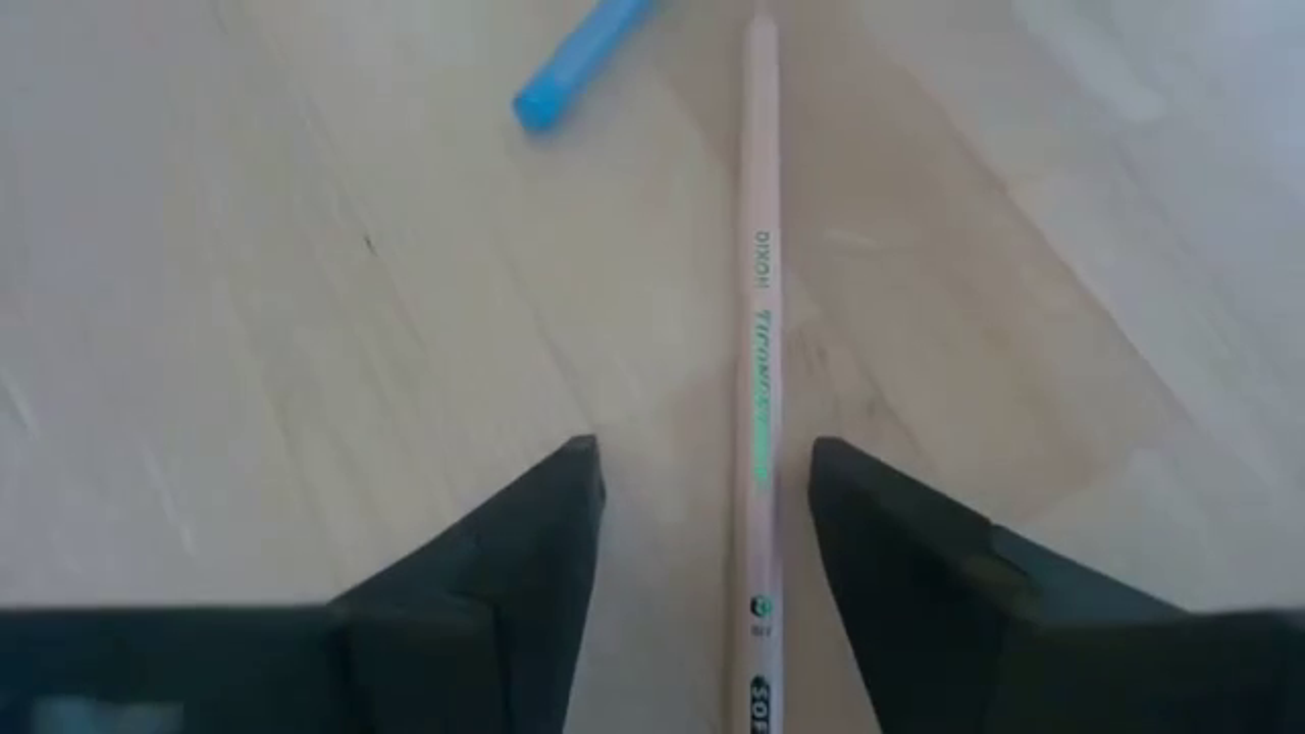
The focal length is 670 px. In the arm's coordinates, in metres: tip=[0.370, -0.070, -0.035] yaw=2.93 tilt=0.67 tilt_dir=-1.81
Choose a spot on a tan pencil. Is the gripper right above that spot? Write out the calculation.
Tan pencil: pixel (759, 604)
Going straight down, the gripper lands at: (715, 480)
Gap right in the picture ≈ 0.003 m
Gap up in the picture ≈ -0.018 m
Picture right, in the arm's axes = (cos(yaw), sin(yaw)) = (cos(2.93), sin(2.93)) = (-0.978, 0.210)
Picture up, in the arm's axes = (-sin(yaw), cos(yaw)) = (-0.210, -0.978)
Move = gap right · picture right + gap up · picture up = 0.003 · (-0.978, 0.210) + (-0.018) · (-0.210, -0.978) = (0.001, 0.018) m
Target = tip + move = (0.370, -0.070) + (0.001, 0.018) = (0.371, -0.052) m
Length of the move = √(0.001² + 0.018²) = 0.018 m
Lined up (within 0.02 m)? 0.018 < 0.02, so yes
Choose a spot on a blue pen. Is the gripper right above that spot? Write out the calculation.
Blue pen: pixel (541, 102)
Going straight down, the gripper lands at: (715, 480)
Gap right in the picture ≈ -0.028 m
Gap up in the picture ≈ 0.052 m
Picture right, in the arm's axes = (cos(yaw), sin(yaw)) = (cos(2.93), sin(2.93)) = (-0.978, 0.210)
Picture up, in the arm's axes = (-sin(yaw), cos(yaw)) = (-0.210, -0.978)
Move = gap right · picture right + gap up · picture up = -0.028 · (-0.978, 0.210) + 0.052 · (-0.210, -0.978) = (0.016, -0.057) m
Target = tip + move = (0.370, -0.070) + (0.016, -0.057) = (0.386, -0.127) m
Length of the move = √(0.016² + (-0.057)²) = 0.059 m
Lined up (within 0.02 m)? 0.059 ≥ 0.02, so no
